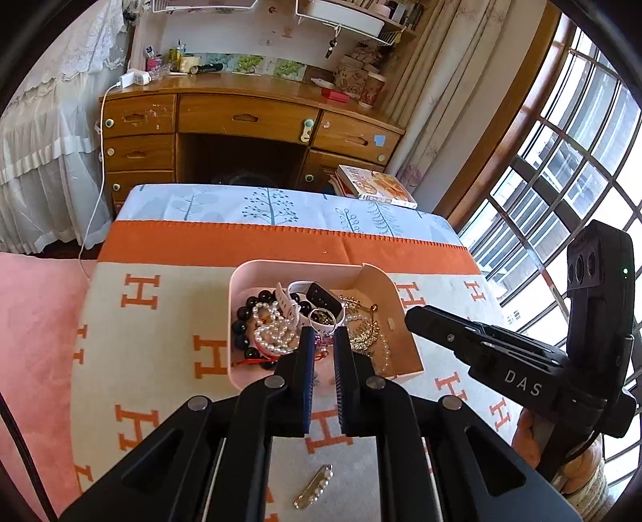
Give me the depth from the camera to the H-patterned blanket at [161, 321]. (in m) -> It's about 0.209 metres away.
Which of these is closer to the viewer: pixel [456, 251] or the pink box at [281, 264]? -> That would be the pink box at [281, 264].
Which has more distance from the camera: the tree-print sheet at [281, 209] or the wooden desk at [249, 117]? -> the wooden desk
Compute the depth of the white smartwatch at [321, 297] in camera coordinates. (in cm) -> 25.5 centimetres, roughly.
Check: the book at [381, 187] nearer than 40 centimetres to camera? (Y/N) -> N
